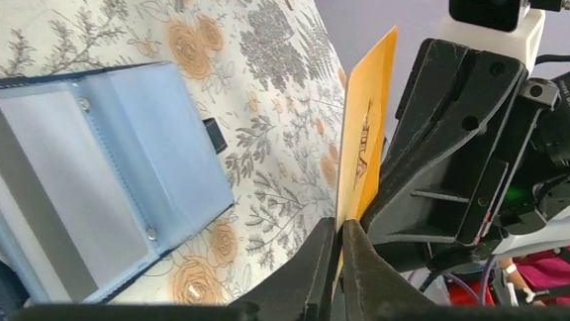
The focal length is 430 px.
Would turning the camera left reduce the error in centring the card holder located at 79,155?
Yes
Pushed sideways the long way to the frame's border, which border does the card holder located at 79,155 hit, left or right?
Right
